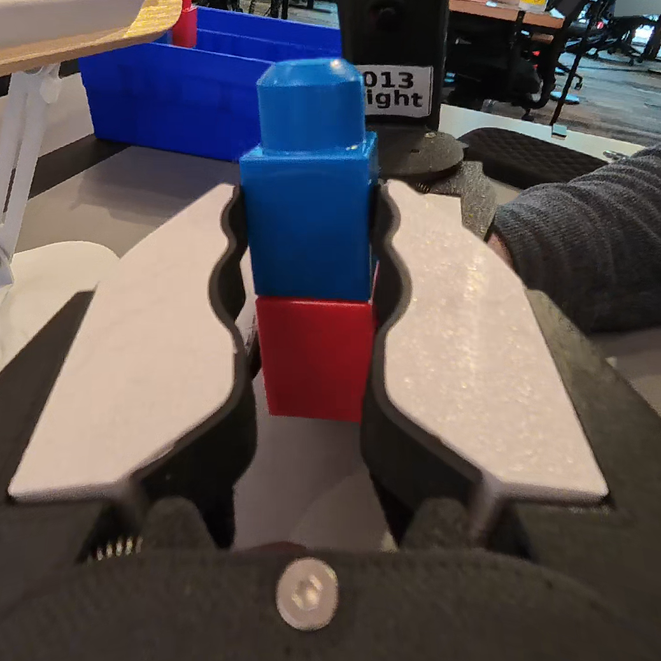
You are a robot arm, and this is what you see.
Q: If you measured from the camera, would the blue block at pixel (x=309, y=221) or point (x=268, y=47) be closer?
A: The blue block at pixel (x=309, y=221)
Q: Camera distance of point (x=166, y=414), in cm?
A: 7.3 cm
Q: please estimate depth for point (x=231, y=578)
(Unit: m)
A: 0.055 m
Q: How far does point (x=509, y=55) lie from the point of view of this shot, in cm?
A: 197.9 cm
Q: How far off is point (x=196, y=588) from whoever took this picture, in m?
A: 0.055 m
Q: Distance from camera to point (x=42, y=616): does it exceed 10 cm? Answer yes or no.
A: No
